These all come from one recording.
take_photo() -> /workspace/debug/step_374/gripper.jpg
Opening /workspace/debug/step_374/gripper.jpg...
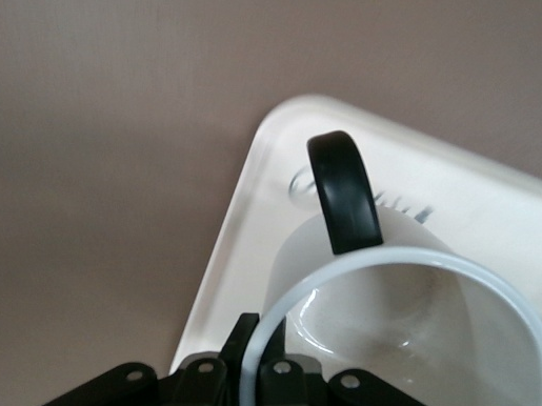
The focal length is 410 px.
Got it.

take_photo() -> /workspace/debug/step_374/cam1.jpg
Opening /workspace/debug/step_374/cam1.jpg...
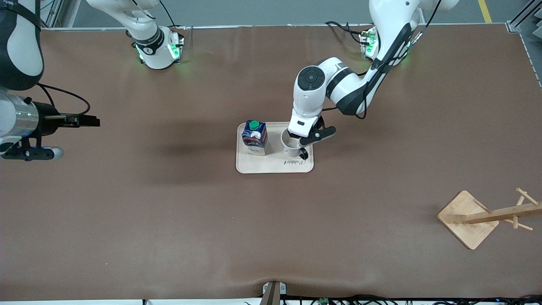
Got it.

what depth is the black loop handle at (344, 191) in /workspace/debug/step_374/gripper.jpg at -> The z-distance from the camera to the black loop handle at (344, 191) in /workspace/debug/step_374/gripper.jpg is 11.1cm.
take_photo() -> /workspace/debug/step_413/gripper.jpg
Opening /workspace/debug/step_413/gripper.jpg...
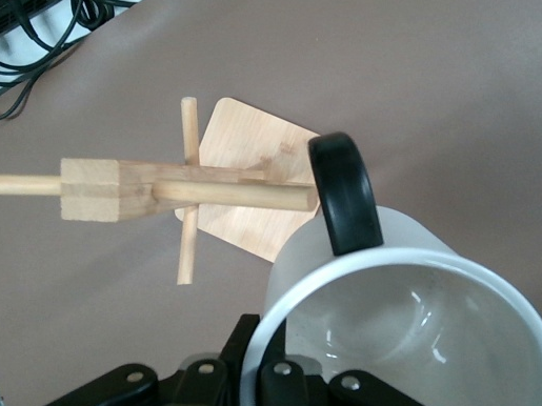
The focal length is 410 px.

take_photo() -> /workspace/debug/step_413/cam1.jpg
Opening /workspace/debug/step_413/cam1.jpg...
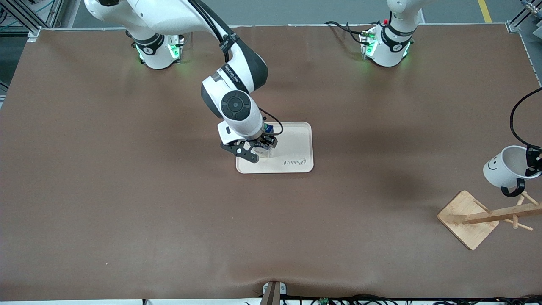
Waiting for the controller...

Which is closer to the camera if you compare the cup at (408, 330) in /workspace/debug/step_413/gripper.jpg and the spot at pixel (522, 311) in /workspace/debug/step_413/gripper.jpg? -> Between the cup at (408, 330) in /workspace/debug/step_413/gripper.jpg and the spot at pixel (522, 311) in /workspace/debug/step_413/gripper.jpg, the one more in the foreground is the spot at pixel (522, 311) in /workspace/debug/step_413/gripper.jpg.
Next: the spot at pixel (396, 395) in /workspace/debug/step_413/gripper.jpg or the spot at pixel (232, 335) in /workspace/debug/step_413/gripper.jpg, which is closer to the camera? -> Of the spot at pixel (396, 395) in /workspace/debug/step_413/gripper.jpg and the spot at pixel (232, 335) in /workspace/debug/step_413/gripper.jpg, nearest the camera position is the spot at pixel (396, 395) in /workspace/debug/step_413/gripper.jpg.
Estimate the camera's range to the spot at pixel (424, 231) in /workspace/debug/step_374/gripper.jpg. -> The distance from the camera to the spot at pixel (424, 231) in /workspace/debug/step_374/gripper.jpg is 17.2cm.
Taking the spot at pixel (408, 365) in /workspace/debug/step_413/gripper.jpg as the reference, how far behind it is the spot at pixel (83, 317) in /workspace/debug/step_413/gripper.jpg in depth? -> Along the viewing axis, the spot at pixel (83, 317) in /workspace/debug/step_413/gripper.jpg lies beyond the spot at pixel (408, 365) in /workspace/debug/step_413/gripper.jpg by 36.0cm.
